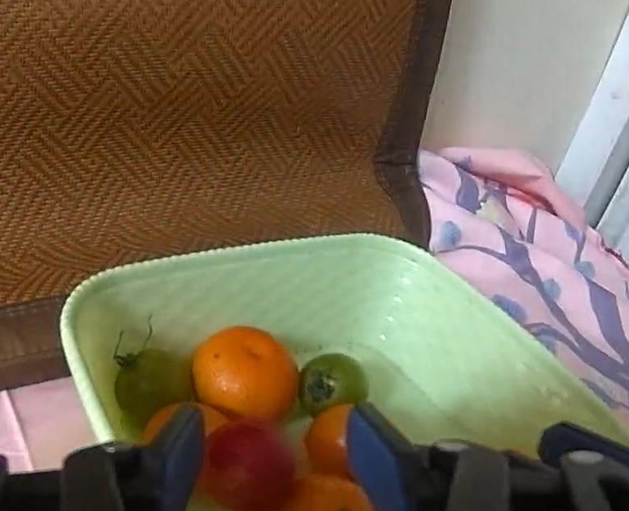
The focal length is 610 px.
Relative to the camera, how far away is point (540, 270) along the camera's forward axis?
0.38 meters

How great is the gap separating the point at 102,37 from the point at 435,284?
0.18 meters

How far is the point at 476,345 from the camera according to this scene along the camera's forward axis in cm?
25.3

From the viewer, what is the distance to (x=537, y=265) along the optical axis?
38.5cm

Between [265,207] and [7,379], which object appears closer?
[7,379]

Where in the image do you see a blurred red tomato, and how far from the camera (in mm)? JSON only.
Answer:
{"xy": [250, 467], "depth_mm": 167}

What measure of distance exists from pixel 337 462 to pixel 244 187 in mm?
174

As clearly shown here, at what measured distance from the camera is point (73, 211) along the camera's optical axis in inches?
10.75

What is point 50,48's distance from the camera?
22.7cm

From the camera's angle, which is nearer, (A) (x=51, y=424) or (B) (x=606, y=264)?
(A) (x=51, y=424)

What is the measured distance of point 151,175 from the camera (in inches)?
11.43

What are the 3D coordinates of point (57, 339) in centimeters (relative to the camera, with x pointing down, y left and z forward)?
(3.4, 10.4, 23.1)

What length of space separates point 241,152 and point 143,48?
85 mm

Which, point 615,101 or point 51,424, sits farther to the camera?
point 615,101

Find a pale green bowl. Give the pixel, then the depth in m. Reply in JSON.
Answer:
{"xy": [238, 259], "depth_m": 0.236}

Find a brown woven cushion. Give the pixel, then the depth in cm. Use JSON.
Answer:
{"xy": [75, 42], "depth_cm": 23.1}

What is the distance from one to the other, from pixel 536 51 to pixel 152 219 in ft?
1.06

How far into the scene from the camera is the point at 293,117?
0.32 meters

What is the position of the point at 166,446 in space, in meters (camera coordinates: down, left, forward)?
(0.036, 0.028, 0.110)

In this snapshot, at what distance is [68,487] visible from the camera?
83mm
